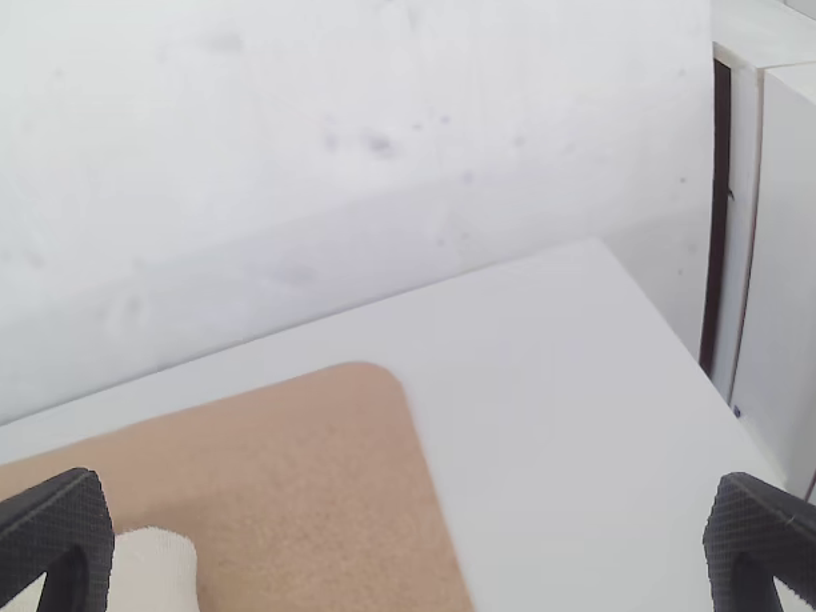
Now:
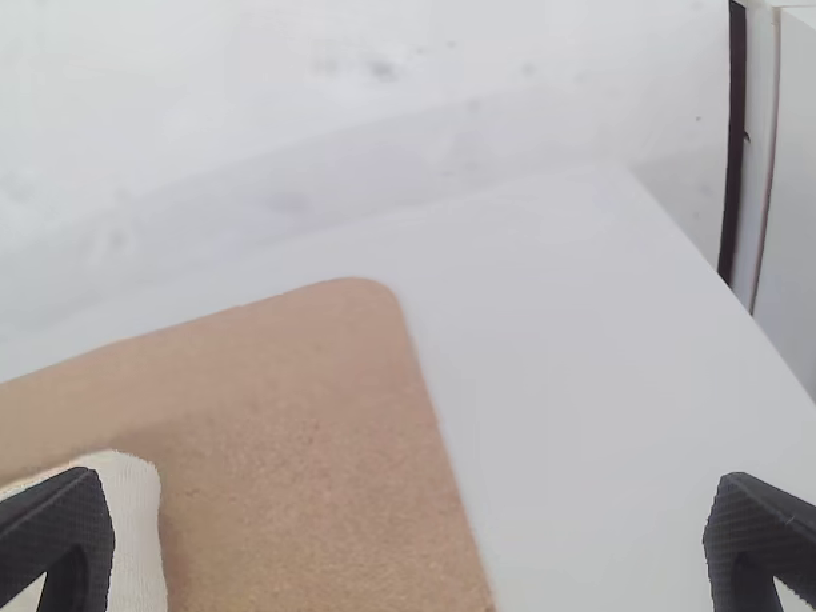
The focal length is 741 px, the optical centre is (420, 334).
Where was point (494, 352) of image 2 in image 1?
[488, 434]
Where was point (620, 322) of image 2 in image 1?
[601, 404]
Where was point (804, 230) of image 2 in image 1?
[786, 283]
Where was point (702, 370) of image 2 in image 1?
[673, 446]
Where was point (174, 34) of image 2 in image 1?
[180, 113]
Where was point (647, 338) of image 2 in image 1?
[625, 418]
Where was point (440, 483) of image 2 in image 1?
[442, 553]
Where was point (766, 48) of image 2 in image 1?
[749, 108]
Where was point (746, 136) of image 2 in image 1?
[730, 193]
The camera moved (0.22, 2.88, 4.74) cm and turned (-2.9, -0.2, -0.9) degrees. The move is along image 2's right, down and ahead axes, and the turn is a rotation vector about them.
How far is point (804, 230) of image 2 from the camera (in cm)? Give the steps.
In image 1: (786, 283)
Lens distortion: too large to triangulate
Depth ≈ 76.7 cm
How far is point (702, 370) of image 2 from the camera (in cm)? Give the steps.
In image 1: (673, 446)
Lens distortion: too large to triangulate
Depth ≈ 35.0 cm
